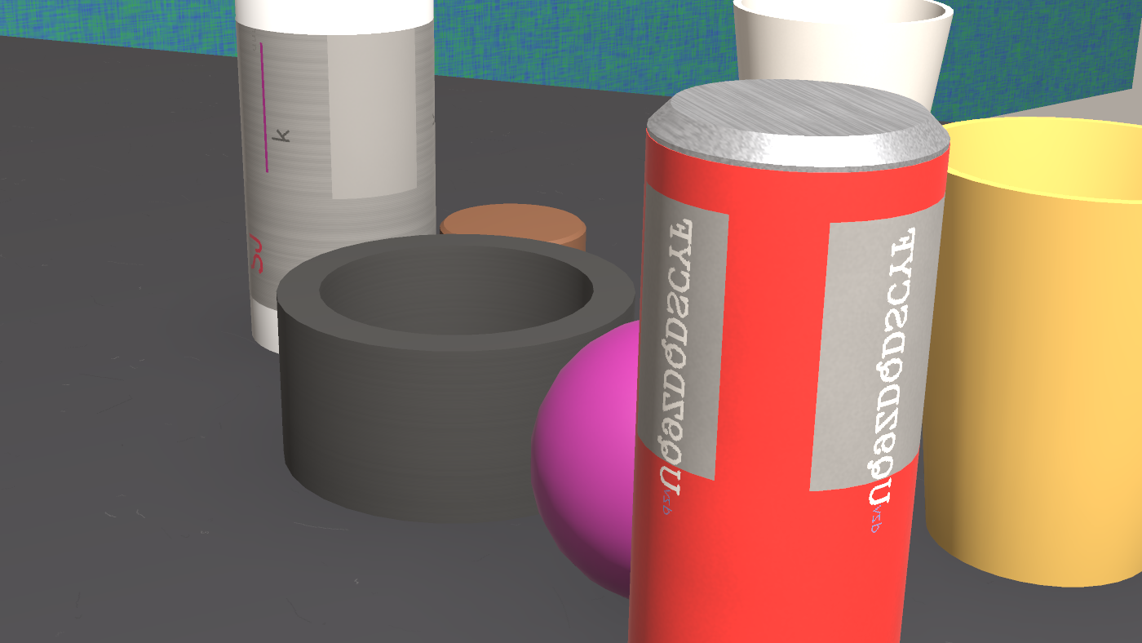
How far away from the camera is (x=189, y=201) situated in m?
0.700

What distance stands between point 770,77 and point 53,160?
348mm

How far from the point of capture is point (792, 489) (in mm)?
285

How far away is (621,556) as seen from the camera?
0.361 meters

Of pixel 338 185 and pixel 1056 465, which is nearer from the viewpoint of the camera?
pixel 1056 465

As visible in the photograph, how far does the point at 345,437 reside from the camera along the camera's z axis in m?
0.427

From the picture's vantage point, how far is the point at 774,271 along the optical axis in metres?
0.272

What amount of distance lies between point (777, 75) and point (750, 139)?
345 millimetres

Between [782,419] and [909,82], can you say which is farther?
[909,82]

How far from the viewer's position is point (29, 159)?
0.760 m

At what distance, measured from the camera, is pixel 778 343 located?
27.6cm

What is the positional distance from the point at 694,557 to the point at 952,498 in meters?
0.135

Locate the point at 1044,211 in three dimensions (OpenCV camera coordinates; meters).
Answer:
(0.104, -0.024, 0.361)

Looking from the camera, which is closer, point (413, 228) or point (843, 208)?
point (843, 208)

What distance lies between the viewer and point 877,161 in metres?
0.267

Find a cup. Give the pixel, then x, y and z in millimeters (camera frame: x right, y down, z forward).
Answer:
(1038,352), at (107, 7, 376)

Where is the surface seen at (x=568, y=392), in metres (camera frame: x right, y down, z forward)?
(-0.001, 0.016, 0.370)

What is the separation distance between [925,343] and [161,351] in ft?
1.034
